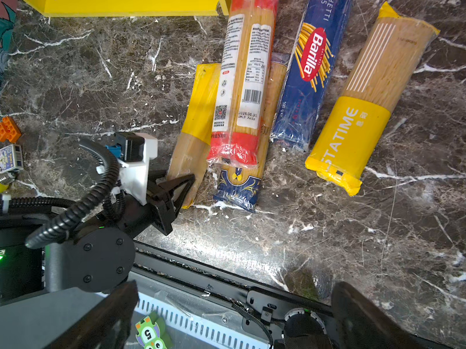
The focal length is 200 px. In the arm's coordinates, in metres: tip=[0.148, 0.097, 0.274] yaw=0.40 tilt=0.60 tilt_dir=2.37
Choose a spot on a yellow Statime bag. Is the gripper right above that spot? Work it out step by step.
Yellow Statime bag: at (400, 38)
Going straight down, the gripper lands at: (270, 222)
Error right in the picture ≈ 0.201 m
Error up in the picture ≈ 0.268 m
Picture right, in the arm's axes = (cos(yaw), sin(yaw)) = (cos(0.40), sin(0.40)) = (0.921, 0.389)
Picture up, in the arm's axes = (-sin(yaw), cos(yaw)) = (-0.389, 0.921)
Move = error right × picture right + error up × picture up = 0.201 × (0.921, 0.389) + 0.268 × (-0.389, 0.921) = (0.081, 0.325) m
Goal = tip + move = (0.148, 0.097) + (0.081, 0.325) = (0.229, 0.422) m
Length of the move = √(0.081² + 0.325²) = 0.335 m
Lined up (within 0.02 m)? 0.335 ≥ 0.02, so no
